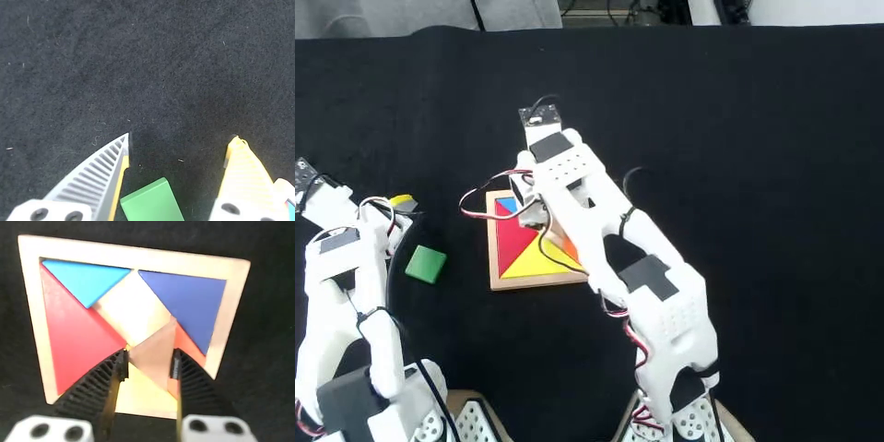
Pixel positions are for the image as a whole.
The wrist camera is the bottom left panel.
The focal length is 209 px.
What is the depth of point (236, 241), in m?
0.110
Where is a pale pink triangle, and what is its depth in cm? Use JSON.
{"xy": [154, 357], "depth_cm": 11.6}
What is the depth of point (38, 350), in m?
0.138
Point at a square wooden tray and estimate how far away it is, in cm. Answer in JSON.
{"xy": [138, 254], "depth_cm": 11.2}
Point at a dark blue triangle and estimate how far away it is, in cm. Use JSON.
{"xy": [190, 301], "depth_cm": 12.0}
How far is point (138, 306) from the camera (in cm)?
12.8
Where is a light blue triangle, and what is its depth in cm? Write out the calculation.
Pixel: (85, 279)
Edges: (82, 303), (87, 263)
Span in the image = sqrt((87 - 82)^2 + (303 - 263)^2) = 40 px
Real span ≈ 2.3 cm
Depth = focal length * real span / span in the image = 209 * 2.3 / 40 = 12.0 cm
